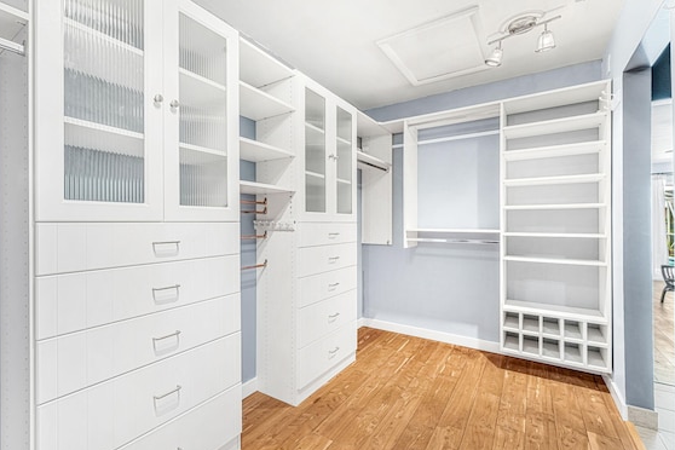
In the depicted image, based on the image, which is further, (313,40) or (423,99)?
(423,99)

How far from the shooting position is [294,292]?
2.29 metres

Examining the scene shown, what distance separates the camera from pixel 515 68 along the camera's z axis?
119 inches

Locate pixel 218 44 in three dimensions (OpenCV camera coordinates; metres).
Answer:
(-0.62, -0.93, 1.69)

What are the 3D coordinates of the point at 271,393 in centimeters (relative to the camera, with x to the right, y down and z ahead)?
(-49, 124, 240)

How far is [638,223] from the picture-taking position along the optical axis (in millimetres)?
2201

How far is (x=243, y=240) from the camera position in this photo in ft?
7.84

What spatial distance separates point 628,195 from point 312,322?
2243 mm

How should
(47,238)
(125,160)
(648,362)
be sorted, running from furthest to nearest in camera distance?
(648,362) → (125,160) → (47,238)

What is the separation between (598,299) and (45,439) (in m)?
3.61

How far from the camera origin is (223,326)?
1.69 meters

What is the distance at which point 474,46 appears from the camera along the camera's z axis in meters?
2.60

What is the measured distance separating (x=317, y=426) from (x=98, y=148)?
6.37 feet

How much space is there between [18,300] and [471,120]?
354cm

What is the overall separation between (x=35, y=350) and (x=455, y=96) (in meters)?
3.70

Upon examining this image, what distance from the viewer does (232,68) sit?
1747 mm

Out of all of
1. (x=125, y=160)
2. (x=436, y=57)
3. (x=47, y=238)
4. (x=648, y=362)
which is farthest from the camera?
(x=436, y=57)

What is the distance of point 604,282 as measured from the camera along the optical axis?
8.70ft

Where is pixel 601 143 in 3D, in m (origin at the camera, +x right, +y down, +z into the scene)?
(1.94, -0.60, 2.57)

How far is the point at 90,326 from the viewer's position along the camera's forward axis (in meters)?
1.17

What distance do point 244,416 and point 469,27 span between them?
302cm

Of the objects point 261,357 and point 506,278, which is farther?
point 506,278

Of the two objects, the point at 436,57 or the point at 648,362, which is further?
the point at 436,57
